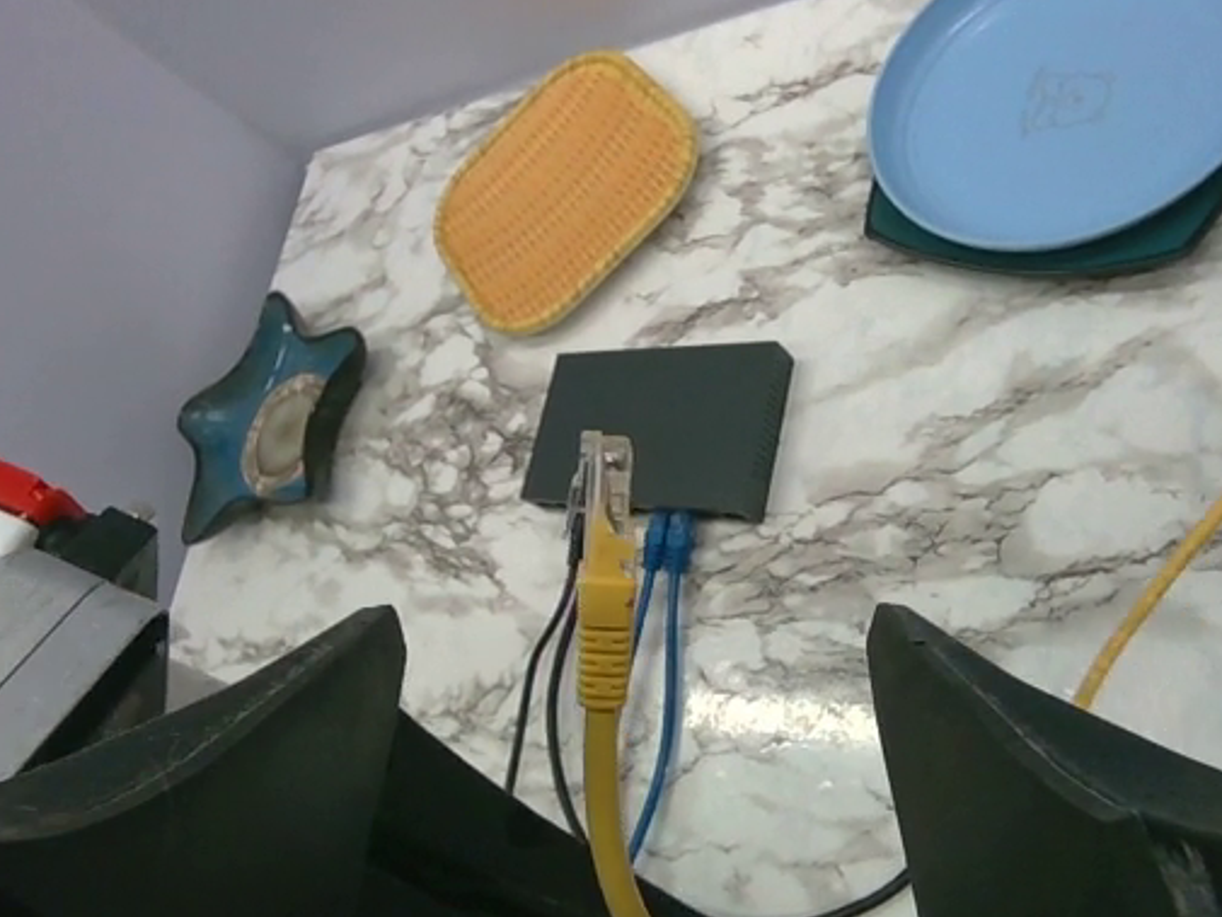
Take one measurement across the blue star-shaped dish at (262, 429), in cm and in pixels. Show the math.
True span ≈ 17.5 cm
Edge pixels: (228, 523), (297, 317)
Span in pixels = √((297 - 228)² + (523 - 317)²) = 217 px
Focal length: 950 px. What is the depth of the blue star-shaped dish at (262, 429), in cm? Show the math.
Depth = focal length × true span / span in pixels = 950 × 17.5 / 217 = 76.6 cm
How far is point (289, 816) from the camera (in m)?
0.104
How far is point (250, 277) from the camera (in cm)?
89.9
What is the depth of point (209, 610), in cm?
76.4
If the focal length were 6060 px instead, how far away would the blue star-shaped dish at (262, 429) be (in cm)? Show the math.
Depth = focal length × true span / span in pixels = 6060 × 17.5 / 217 = 488.7 cm
